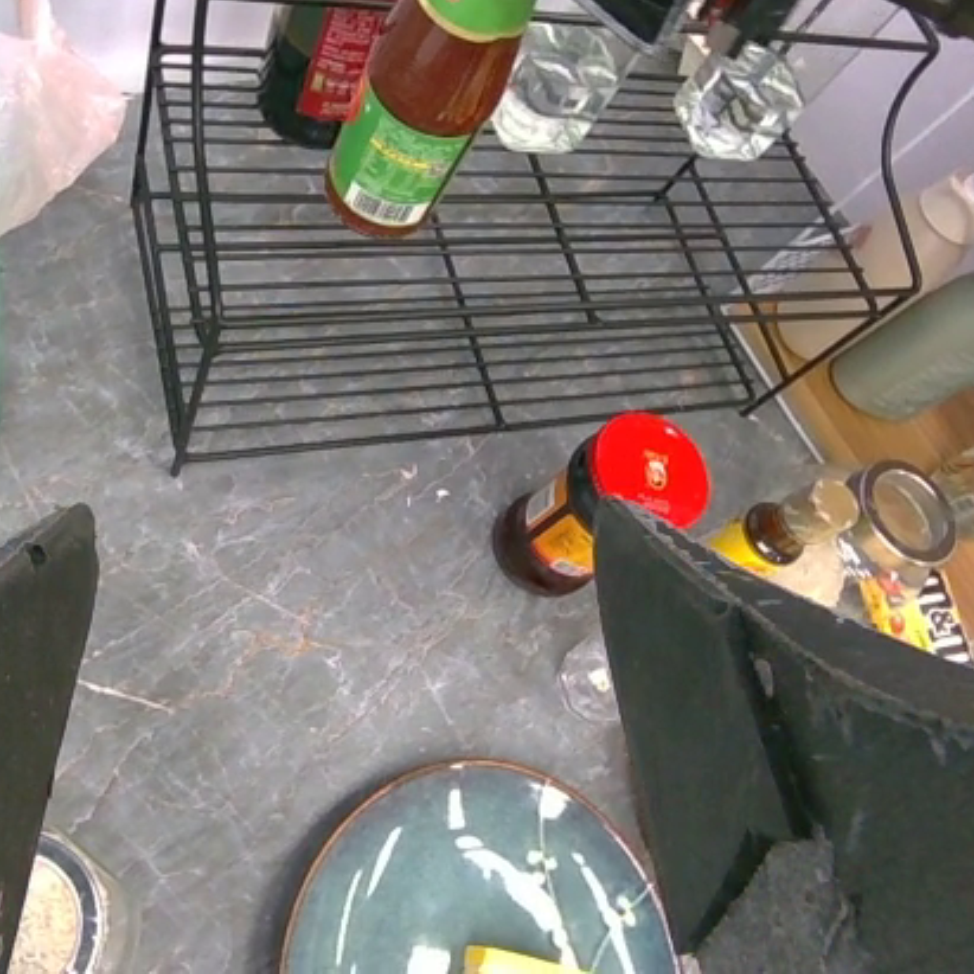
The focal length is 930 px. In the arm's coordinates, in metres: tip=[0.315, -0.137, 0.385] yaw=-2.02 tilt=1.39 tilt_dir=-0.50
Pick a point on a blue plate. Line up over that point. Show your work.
Blue plate: pixel (465, 854)
Where the gripper would land: (160, 807)
Offset right in the picture ~ 0.158 m
Offset up in the picture ~ -0.020 m
Picture right, in the arm's axes = (cos(yaw), sin(yaw)) = (cos(-2.02), sin(-2.02)) = (-0.434, -0.901)
Picture up, in the arm's axes = (-sin(yaw), cos(yaw)) = (0.901, -0.434)
Move = offset right * picture right + offset up * picture up = 0.158 * (-0.434, -0.901) + (-0.020) * (0.901, -0.434) = (-0.087, -0.134) m
Target = tip + move = (0.315, -0.137) + (-0.087, -0.134) = (0.228, -0.271) m
Distance to move = sqrt((-0.087)**2 + (-0.134)**2) = 0.160 m
Lined up already (within 0.02 m)? 0.160 >= 0.02, so no
